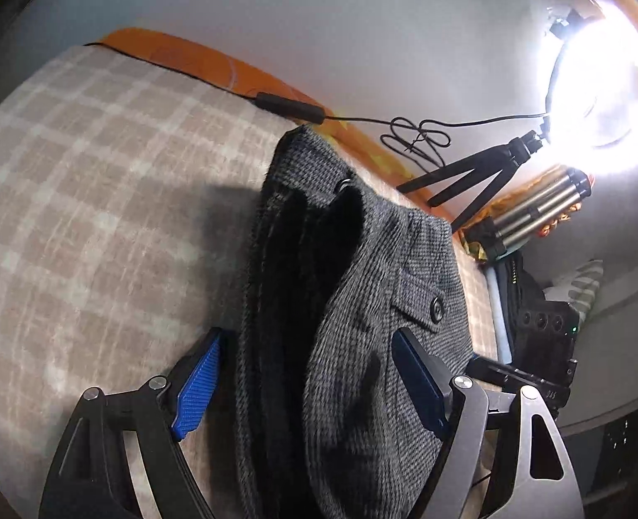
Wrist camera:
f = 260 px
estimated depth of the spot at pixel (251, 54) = 8in
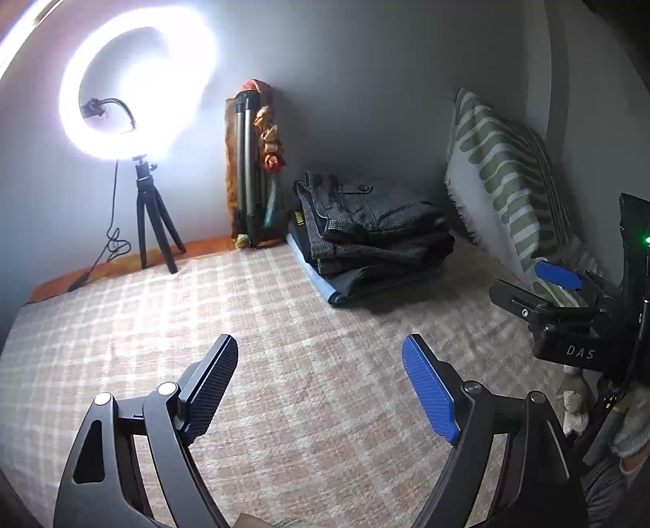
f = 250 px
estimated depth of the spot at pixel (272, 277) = 15in
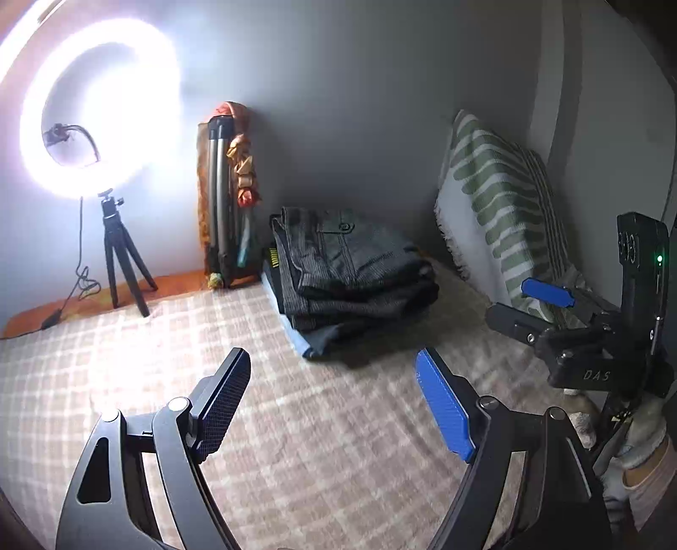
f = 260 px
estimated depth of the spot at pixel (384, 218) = 23in
